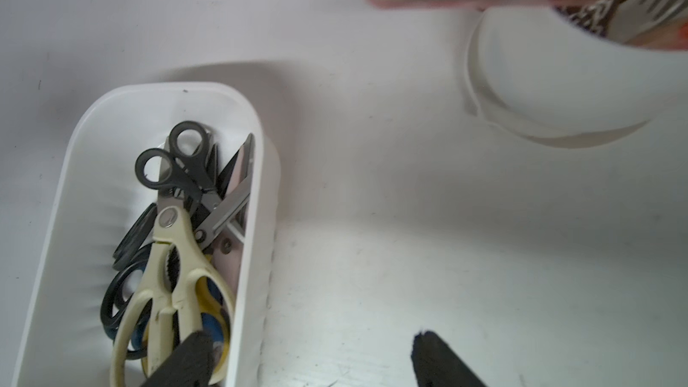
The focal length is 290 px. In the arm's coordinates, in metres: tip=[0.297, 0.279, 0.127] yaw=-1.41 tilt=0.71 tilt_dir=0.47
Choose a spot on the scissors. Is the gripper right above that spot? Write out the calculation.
Scissors: at (169, 278)
Where the gripper would land: (349, 294)
Error right in the image: about -0.129 m
Error up in the image: about 0.008 m
Image right, in the arm's axes = (cos(yaw), sin(yaw)) = (cos(-1.41), sin(-1.41)) = (0.160, -0.987)
Image up, in the arm's axes = (-sin(yaw), cos(yaw)) = (0.987, 0.160)
Move = error right * image right + error up * image up = -0.129 * (0.160, -0.987) + 0.008 * (0.987, 0.160) = (-0.013, 0.129) m
Target = tip + move = (0.297, 0.279) + (-0.013, 0.129) = (0.284, 0.408) m
Length of the move = sqrt((-0.013)^2 + 0.129^2) = 0.130 m
Lined up (within 0.02 m)? 0.130 >= 0.02, so no
